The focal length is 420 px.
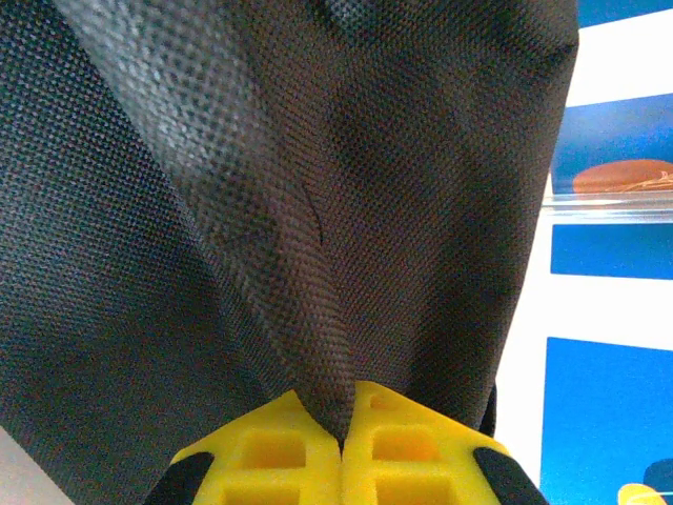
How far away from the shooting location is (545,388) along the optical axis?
2.237ft

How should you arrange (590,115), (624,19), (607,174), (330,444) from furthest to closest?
(607,174) → (590,115) → (624,19) → (330,444)

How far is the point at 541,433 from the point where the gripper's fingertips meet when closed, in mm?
708

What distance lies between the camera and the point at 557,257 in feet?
2.422

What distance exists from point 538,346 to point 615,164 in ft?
1.037

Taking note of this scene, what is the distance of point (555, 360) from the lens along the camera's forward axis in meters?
0.688

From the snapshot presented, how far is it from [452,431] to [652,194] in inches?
31.27

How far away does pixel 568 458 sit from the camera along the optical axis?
2.094ft

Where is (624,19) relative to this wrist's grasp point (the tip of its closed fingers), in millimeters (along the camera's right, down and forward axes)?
(276, -260, 303)

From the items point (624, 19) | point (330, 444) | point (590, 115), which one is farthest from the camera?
point (590, 115)

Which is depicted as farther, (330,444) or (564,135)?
(564,135)

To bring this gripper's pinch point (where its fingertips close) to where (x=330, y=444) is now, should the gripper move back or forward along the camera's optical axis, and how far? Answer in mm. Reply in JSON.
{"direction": "back", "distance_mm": 27}

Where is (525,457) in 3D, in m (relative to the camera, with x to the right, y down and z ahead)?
(0.305, 0.332, 0.663)

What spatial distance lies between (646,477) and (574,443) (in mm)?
92

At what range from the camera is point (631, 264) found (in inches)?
26.88

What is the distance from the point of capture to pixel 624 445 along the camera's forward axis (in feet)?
2.011

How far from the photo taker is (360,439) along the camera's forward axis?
0.067 meters

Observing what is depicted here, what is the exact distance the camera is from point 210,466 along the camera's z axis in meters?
0.060

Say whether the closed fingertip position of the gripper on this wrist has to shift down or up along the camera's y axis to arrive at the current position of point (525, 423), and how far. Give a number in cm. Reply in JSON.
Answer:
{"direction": "down", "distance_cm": 24.9}

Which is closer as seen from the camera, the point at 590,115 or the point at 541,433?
the point at 590,115

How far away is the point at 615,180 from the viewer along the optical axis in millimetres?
658

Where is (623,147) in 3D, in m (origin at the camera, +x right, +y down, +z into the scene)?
(0.405, -0.147, 0.579)

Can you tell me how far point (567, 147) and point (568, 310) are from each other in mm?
280

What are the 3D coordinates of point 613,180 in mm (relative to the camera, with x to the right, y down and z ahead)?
(445, -115, 659)

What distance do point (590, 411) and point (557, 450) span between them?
80 mm

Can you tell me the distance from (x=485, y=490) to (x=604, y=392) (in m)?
0.738

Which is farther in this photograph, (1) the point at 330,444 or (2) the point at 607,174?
(2) the point at 607,174
